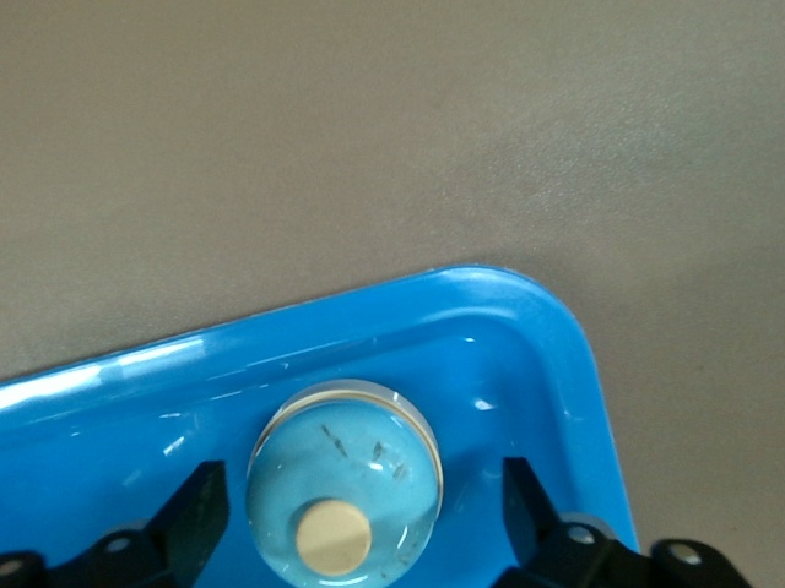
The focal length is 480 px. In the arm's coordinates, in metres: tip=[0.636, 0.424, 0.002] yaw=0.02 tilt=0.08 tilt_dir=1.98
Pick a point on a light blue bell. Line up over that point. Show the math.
Light blue bell: pixel (350, 483)
Where the gripper would land: (364, 468)
Error right in the image ~ 0.000 m
Error up in the image ~ 0.010 m (measured in the arm's xy plane; from this camera angle, the point appears below the landing spot)
Image right, in the arm's axes = (cos(yaw), sin(yaw)) = (cos(0.02), sin(0.02)) = (1.000, 0.020)
Image up, in the arm's axes = (-sin(yaw), cos(yaw)) = (-0.020, 1.000)
Move = error right * image right + error up * image up = 0.000 * (1.000, 0.020) + 0.010 * (-0.020, 1.000) = (0.000, 0.010) m
Target = tip + move = (0.636, 0.424) + (0.000, 0.010) = (0.636, 0.434) m
Length of the move = sqrt(0.000**2 + 0.010**2) = 0.010 m
Lined up to begin with (within 0.02 m)? 0.010 < 0.02, so yes
